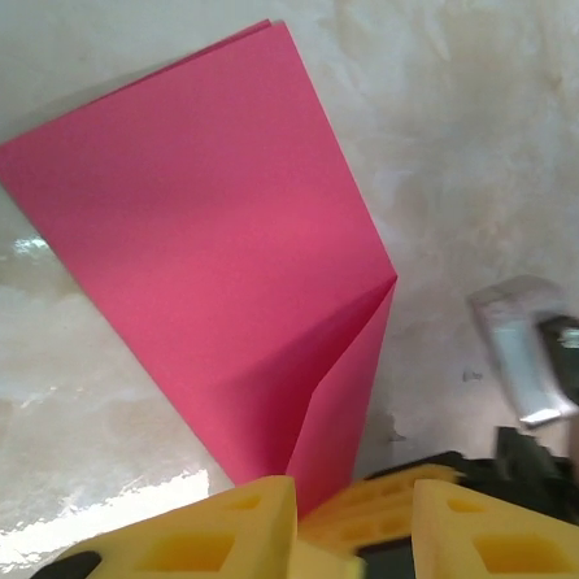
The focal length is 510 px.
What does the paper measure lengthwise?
13.9 centimetres

